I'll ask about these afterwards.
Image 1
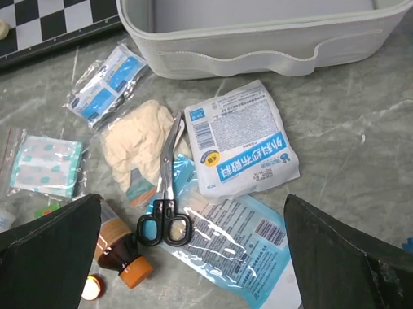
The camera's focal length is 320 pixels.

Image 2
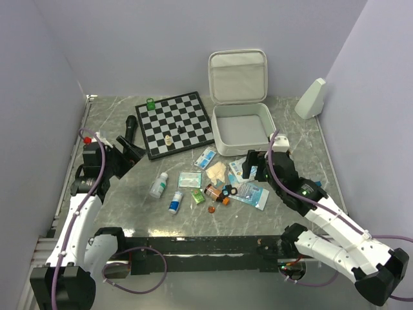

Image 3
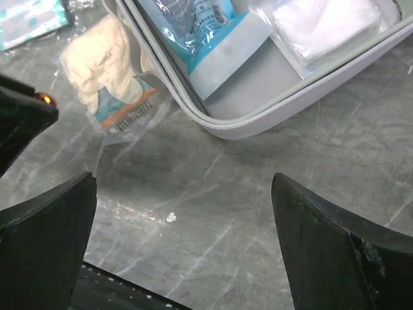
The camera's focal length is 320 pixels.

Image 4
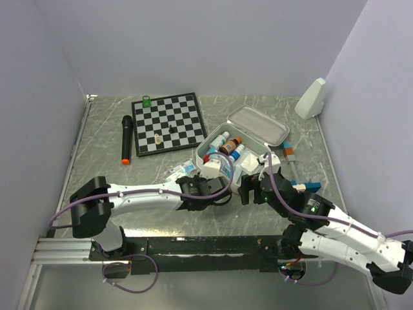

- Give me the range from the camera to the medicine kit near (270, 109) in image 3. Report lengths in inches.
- 8.9 in
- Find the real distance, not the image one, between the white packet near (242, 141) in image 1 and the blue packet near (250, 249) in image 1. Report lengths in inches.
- 4.1 in
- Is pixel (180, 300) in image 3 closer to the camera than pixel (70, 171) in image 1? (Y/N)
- Y
